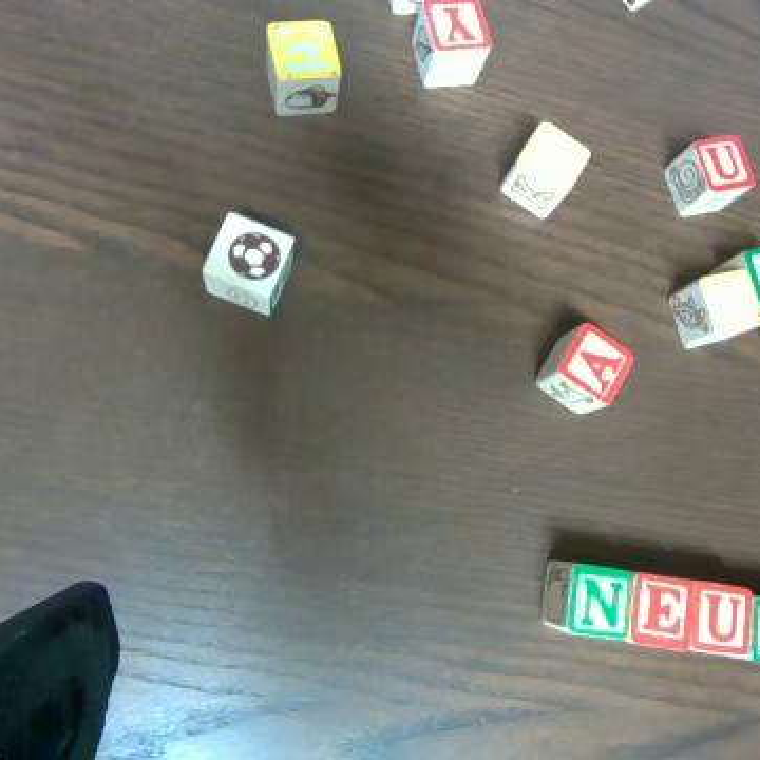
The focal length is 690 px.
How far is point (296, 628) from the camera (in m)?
0.294
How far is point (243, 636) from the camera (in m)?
0.288
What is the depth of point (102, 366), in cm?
29.6
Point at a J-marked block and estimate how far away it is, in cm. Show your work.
Position in the image: (537, 182)
Edges: (523, 205), (568, 136)
Size in the image = √((568 - 523)² + (205 - 136)²) = 82 px
Actual size ≈ 4.0 cm
Depth = focal length × actual size / size in the image = 690 × 4.0 / 82 = 33.7 cm
